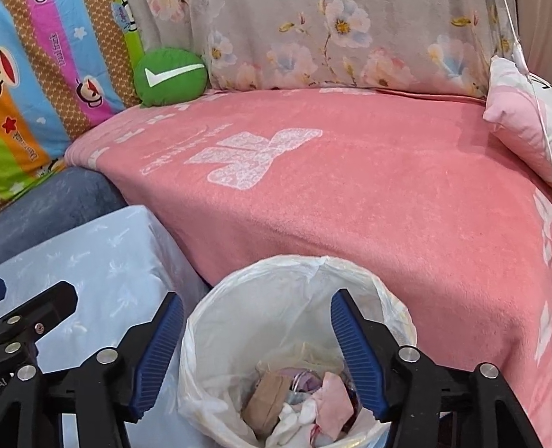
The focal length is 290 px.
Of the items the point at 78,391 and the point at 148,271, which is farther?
the point at 148,271

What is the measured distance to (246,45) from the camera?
990 millimetres

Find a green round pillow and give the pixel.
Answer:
[170, 76]

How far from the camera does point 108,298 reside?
375 millimetres

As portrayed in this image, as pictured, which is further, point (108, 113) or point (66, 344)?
point (108, 113)

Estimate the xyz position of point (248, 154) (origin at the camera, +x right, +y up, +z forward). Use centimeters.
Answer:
(-5.6, 14.2, 58.9)

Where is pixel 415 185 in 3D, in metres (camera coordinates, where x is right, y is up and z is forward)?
(0.216, 0.059, 0.416)

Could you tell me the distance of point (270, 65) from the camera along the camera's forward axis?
1.011 metres

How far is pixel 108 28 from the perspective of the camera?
0.927m

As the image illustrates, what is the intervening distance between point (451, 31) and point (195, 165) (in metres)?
0.776

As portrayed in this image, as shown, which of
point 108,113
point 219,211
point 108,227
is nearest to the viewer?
point 219,211

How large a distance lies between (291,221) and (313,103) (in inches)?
20.83

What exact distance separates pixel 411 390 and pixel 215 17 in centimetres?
127.2

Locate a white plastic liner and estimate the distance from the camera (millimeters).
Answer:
(207, 362), 308 millimeters

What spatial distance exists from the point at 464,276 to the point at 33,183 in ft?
4.487

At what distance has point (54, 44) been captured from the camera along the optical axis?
739 millimetres

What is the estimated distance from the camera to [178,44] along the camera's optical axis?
1.156 m

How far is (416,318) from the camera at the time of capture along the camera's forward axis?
0.317 m

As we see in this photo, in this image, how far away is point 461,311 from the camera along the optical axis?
0.277m

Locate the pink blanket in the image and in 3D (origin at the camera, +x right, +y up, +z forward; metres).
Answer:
(350,202), at (0.107, 0.031, 0.414)
